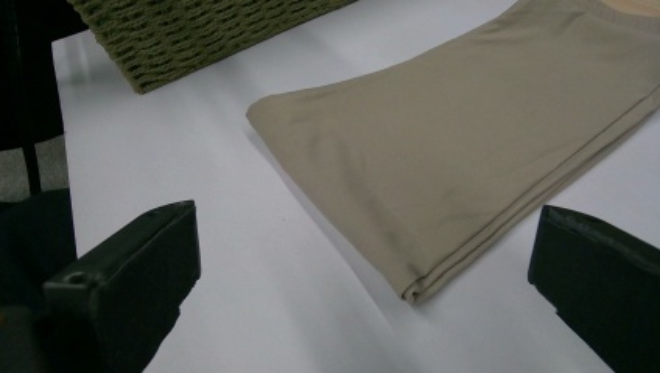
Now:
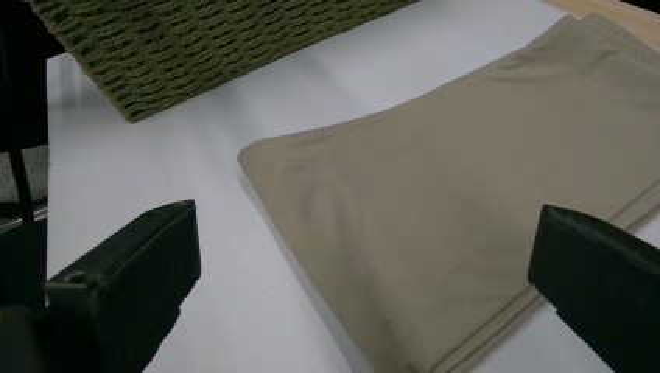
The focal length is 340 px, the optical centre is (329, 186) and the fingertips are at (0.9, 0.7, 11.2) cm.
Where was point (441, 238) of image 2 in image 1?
[434, 170]
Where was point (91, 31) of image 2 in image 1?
[106, 2]
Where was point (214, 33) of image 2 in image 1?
[218, 7]
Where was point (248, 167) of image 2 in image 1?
[256, 119]
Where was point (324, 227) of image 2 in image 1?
[329, 165]
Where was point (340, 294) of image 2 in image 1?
[346, 218]
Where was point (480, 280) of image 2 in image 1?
[469, 201]
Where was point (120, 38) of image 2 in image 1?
[132, 9]
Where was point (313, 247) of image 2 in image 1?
[321, 181]
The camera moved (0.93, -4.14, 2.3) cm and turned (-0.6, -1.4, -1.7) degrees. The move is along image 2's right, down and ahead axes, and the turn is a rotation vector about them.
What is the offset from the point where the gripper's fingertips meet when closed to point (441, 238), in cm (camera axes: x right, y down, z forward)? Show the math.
Match in image 1: (434, 170)
Lens distortion: small
Corrected for the turn = (434, 170) rotated by (0.6, 1.4, 1.7) degrees = (444, 170)
Parallax in y = 170 - 238 = -68 px
Pixels from centre = 170 - 186 = -16 px
Depth = (focal length · move down - pixels from centre · move ahead) / parallax = (340 · (-4.14) - (-16) · 2.3) / (-68) = (-1407.6 - (-36.8)) / (-68) = -1370.8 / (-68) = 20.2 cm
Right of the camera = (x - centre x) · depth / focal length = (441 - 329) · 20.2 / 340 = 6.7 cm
Down from the camera = (y - centre y) · depth / focal length = (238 - 186) · 20.2 / 340 = 3.1 cm
Offset = (right, down, depth) - fingertips = (6.7, 3.1, 20.2) - (0.9, 0.7, 11.2) = (5.8, 2.4, 9.0) cm
Would the fingertips close on that exact spot? no
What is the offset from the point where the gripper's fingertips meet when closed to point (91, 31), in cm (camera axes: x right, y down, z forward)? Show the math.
Match in image 1: (106, 2)
Lens distortion: small
Corrected for the turn = (106, 2) rotated by (0.6, 1.4, 1.7) degrees = (122, -6)
Parallax in y = -6 - 31 = -37 px
Pixels from centre = -6 - 186 = -192 px
Depth = (focal length · move down - pixels from centre · move ahead) / parallax = (340 · (-4.14) - (-192) · 2.3) / (-37) = (-1407.6 - (-441.6)) / (-37) = -966 / (-37) = 26.1 cm
Right of the camera ≈ -18.5 cm
Down from the camera ≈ -12.1 cm
Offset = (right, down, depth) - fingertips = (-18.5, -12.1, 26.1) - (0.9, 0.7, 11.2) = (-19.4, -12.8, 14.9) cm
Would the fingertips close on that exact spot? no
